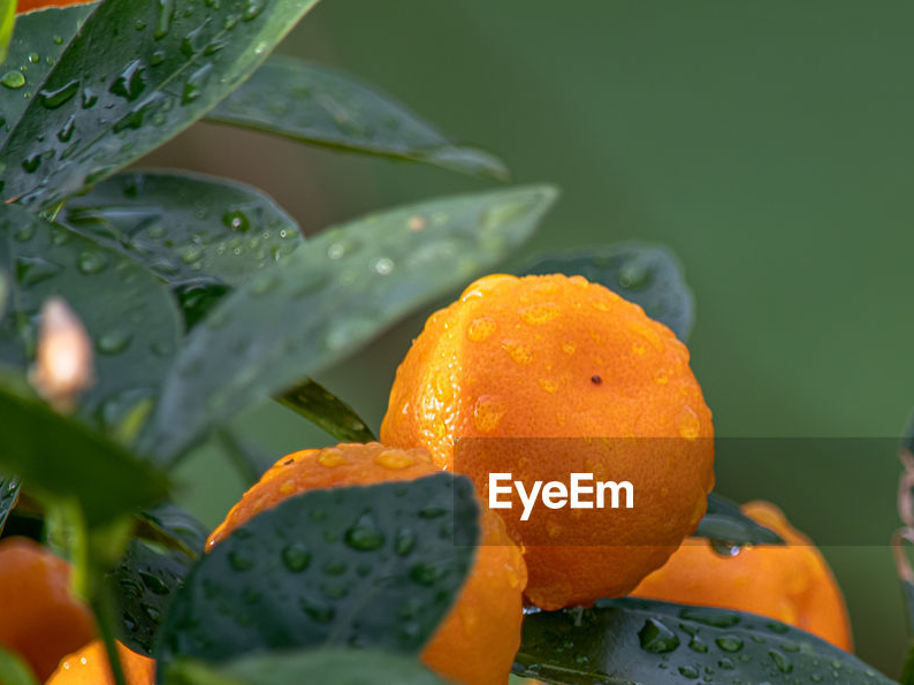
Query: I'd like to know the width of the orange fruit located at column 563, row 424. Answer in a sentence.
Result: Edge to edge, the orange fruit located at column 563, row 424 spans 4.0 cm.
Query: How far from the camera would you say the orange fruit located at column 563, row 424 is? Answer in a sentence.
Result: The estimated depth of the orange fruit located at column 563, row 424 from the camera is 22.8 cm.
